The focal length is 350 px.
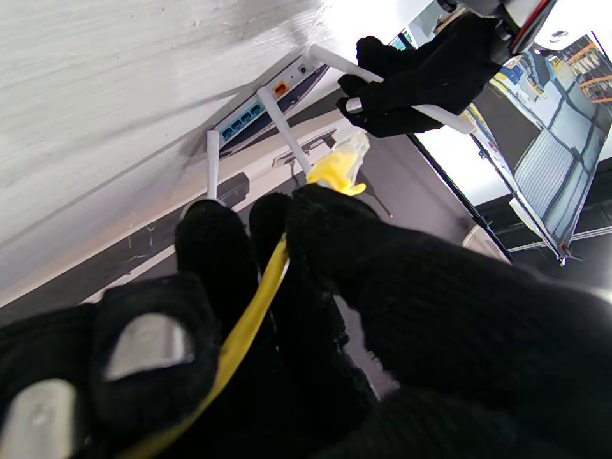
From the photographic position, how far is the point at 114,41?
167 mm

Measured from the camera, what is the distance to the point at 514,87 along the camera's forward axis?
76.13 inches

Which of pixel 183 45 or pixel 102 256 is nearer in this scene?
pixel 183 45

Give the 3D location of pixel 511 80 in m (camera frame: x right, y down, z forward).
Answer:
(1.068, -0.786, 1.952)

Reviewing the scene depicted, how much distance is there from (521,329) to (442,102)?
0.308 metres

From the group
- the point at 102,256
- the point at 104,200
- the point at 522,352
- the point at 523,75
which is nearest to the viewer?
the point at 522,352

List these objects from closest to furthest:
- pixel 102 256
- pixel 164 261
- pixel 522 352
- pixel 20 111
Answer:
pixel 522 352 < pixel 20 111 < pixel 102 256 < pixel 164 261

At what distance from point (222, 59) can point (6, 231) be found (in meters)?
0.224

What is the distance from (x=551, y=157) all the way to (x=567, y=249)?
1.596 ft

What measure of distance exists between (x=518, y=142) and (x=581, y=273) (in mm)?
2862

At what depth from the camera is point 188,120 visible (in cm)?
34.0

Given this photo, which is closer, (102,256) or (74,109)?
(74,109)

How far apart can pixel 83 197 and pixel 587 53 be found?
3323 millimetres

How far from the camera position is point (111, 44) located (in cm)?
16.8

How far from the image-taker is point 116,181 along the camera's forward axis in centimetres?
34.3

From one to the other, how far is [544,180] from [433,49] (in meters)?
1.743

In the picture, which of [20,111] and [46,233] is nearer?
[20,111]

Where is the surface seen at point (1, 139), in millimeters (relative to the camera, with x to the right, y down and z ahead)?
(-161, -48, 166)

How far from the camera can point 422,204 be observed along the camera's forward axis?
102.1cm

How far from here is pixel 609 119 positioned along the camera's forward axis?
234.3 centimetres

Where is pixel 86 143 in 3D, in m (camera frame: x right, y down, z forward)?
(-0.157, -0.062, 0.233)

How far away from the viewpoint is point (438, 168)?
1.103 meters

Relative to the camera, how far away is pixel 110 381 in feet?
0.165
